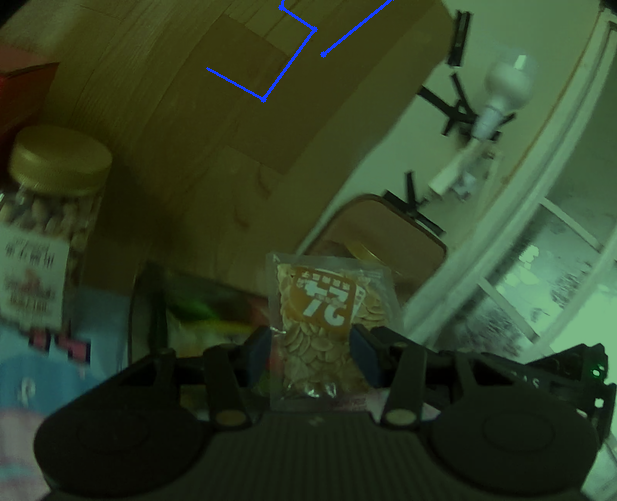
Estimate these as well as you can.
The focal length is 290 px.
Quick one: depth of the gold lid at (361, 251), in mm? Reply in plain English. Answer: Maybe 369 millimetres.
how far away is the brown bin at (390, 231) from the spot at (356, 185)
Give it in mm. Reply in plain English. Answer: Roughly 108 millimetres.
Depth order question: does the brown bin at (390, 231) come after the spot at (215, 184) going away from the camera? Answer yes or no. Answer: Yes.
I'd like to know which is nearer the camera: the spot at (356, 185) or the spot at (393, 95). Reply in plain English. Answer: I'd say the spot at (393, 95).
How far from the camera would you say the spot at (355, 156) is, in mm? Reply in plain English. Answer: Close to 360 millimetres.
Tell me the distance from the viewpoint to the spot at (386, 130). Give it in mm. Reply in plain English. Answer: About 351 millimetres from the camera.
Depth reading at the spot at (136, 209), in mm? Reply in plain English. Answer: 272 millimetres or so.
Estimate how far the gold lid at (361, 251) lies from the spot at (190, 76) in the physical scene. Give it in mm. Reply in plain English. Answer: Close to 288 millimetres.
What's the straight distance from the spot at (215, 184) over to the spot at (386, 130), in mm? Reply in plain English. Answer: That's roughly 233 millimetres.
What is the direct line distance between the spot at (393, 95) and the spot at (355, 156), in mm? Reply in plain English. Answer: Straight line: 100 millimetres.
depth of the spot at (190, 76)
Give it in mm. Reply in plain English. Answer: I'd say 213 millimetres.
